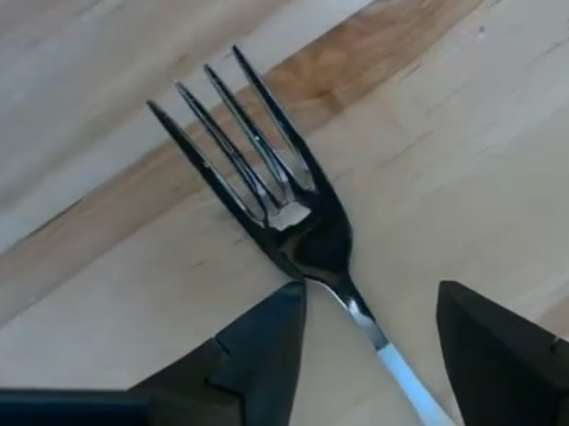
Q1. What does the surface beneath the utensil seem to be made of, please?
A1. Light-coloured wood

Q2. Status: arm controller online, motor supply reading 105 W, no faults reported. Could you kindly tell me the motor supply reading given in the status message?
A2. The motor supply reading is 105 W.

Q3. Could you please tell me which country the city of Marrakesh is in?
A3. Marrakesh is in Morocco.

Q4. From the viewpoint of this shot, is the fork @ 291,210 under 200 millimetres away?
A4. yes

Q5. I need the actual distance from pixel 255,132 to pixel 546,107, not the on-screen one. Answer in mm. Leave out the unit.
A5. 66

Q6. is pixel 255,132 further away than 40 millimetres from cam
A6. yes

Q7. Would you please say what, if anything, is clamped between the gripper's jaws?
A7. Nothing is clamped

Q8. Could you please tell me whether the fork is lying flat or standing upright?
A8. The fork is lying flat.

